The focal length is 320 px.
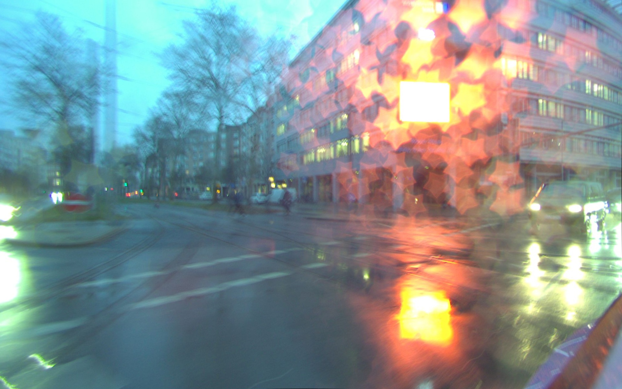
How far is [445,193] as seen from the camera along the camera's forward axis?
1185 inches

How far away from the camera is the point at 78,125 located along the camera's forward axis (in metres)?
30.4

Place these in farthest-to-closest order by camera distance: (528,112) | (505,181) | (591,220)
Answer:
1. (505,181)
2. (528,112)
3. (591,220)

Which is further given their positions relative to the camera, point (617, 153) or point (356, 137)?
point (617, 153)

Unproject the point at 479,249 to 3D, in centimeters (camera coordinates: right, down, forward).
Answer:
(454, 148, 846)

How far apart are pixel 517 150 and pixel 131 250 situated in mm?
29802

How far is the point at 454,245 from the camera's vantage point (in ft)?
29.6

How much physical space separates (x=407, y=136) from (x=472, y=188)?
1040cm

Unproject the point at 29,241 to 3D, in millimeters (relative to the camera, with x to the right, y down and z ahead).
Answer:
(-7847, 1382, 9109)

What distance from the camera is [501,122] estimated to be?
28938mm

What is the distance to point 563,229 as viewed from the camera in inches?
472

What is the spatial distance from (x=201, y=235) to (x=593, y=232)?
14.3 m

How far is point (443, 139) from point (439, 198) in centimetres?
842

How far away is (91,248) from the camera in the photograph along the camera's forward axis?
9538 millimetres

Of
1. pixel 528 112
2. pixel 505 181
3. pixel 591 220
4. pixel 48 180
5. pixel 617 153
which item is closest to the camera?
pixel 48 180

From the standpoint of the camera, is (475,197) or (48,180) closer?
(48,180)

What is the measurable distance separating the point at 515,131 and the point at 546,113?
7984 millimetres

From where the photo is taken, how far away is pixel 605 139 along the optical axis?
37395 mm

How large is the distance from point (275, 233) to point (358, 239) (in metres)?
3.21

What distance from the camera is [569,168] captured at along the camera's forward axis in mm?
34993

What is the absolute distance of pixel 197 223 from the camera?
51.6ft

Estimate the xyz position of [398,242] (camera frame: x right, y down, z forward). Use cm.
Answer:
(268, 147, 943)

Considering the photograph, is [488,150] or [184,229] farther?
[488,150]
